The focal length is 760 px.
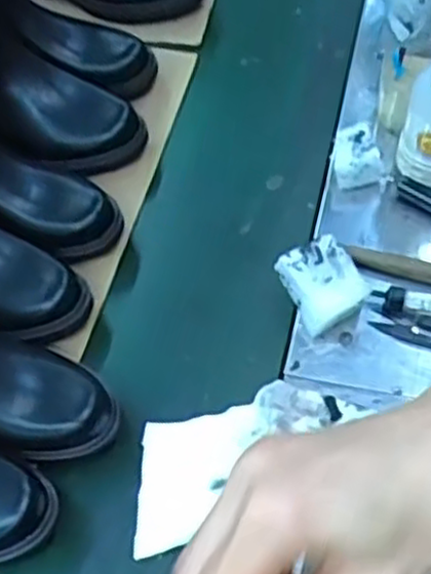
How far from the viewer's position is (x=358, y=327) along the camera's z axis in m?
0.61

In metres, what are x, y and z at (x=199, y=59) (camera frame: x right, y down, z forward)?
(-0.016, -0.238, 0.836)

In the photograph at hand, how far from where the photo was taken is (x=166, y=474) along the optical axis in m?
0.57

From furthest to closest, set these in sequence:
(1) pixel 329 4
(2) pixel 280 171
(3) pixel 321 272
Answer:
(1) pixel 329 4, (2) pixel 280 171, (3) pixel 321 272

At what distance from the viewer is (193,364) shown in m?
0.64

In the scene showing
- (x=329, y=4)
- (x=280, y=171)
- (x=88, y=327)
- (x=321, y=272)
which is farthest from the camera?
(x=329, y=4)

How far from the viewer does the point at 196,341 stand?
2.157 feet

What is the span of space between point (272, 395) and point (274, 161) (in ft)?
0.87

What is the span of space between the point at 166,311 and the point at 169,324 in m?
0.01

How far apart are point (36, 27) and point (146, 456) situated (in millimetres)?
432

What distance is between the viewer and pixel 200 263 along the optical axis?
716 mm

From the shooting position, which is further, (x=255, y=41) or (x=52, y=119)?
(x=255, y=41)

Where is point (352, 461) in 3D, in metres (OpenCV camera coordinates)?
(0.043, 0.055, 0.236)

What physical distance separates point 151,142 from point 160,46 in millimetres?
134

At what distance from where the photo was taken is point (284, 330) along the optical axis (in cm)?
61.6

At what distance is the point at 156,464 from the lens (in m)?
0.57

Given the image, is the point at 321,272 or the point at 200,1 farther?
the point at 200,1

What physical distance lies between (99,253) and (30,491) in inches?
9.10

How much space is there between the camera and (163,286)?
70.8cm

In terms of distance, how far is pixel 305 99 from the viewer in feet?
2.50

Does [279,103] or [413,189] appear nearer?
[413,189]

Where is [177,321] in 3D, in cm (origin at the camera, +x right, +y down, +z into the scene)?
(-3.4, 3.1, 67.8)

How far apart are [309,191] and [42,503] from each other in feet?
1.18
